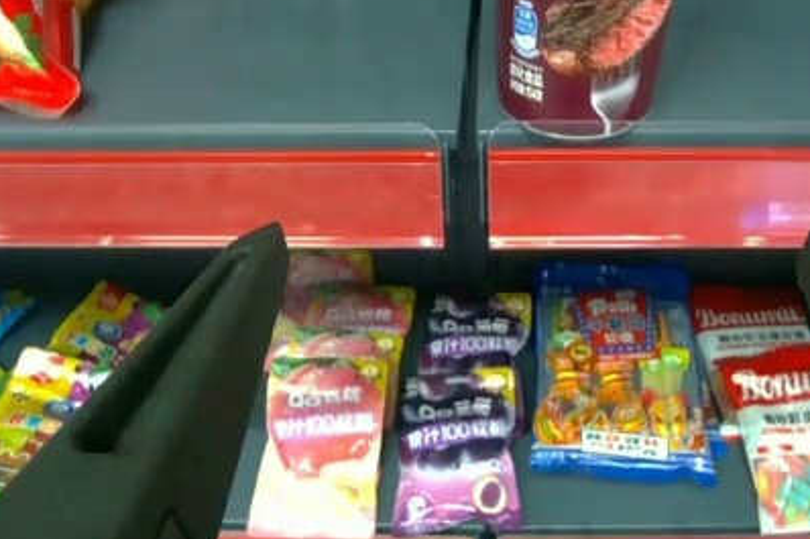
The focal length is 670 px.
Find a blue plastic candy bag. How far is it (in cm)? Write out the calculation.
Position in the image: (615, 371)
Endpoints: (540, 369), (696, 376)
Span in pixels = sqrt((696 - 540)^2 + (376 - 369)^2) = 156 px
Physical span ≈ 14.5 cm
Distance = focal length * physical span / span in pixels = 670 * 14.5 / 156 = 62.3 cm
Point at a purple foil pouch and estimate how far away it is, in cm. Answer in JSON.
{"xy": [452, 442], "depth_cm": 58.5}
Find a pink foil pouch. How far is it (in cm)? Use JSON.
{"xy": [312, 452], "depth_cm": 57.2}
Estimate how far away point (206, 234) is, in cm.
26.2
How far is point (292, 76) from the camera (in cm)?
28.1
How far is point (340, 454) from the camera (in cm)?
57.1
